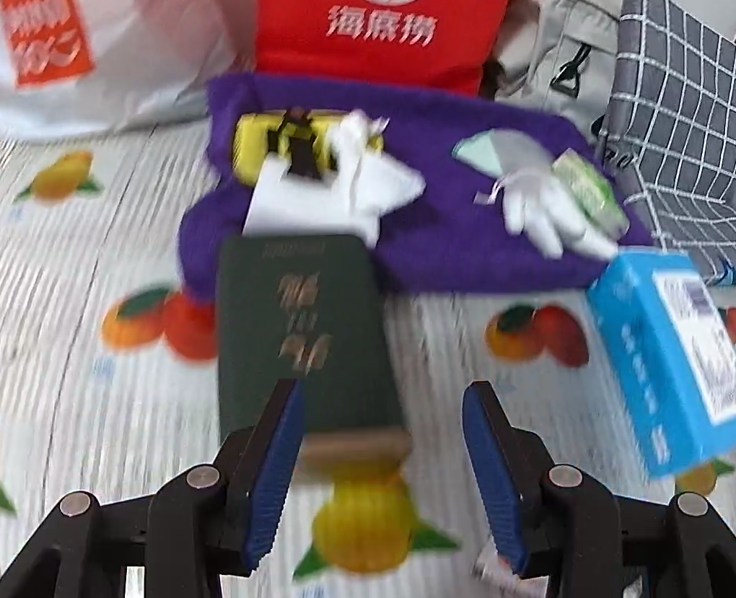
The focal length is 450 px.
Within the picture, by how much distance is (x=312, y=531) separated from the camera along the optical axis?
0.664 ft

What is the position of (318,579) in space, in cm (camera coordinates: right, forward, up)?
(-2.5, 18.7, -13.9)

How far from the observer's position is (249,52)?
0.378 m

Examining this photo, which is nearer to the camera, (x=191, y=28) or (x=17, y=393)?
(x=17, y=393)

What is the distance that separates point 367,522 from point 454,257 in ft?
0.536

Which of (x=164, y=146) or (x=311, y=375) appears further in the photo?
(x=164, y=146)

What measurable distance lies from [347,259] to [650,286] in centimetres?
20.4

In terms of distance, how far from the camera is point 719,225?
0.399 m

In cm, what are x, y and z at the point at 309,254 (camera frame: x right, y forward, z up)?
(-2.9, 21.9, 2.2)

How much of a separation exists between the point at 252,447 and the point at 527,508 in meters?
0.057

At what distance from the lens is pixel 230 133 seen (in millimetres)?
303

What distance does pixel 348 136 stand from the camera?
291mm

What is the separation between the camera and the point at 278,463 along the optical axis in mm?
93

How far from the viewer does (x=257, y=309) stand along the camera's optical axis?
0.198 m

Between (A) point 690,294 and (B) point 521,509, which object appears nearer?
(B) point 521,509

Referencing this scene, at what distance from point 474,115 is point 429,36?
9.1 cm

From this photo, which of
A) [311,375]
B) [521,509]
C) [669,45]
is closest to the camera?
[521,509]

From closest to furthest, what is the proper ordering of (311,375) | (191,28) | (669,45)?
(311,375)
(191,28)
(669,45)

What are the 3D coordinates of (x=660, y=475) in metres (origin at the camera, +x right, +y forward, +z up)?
(0.190, 0.229, -0.119)

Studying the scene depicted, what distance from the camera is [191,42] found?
30.1cm

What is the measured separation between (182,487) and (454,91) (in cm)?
43.0

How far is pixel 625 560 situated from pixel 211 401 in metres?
0.216

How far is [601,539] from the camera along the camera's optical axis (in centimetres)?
5.8
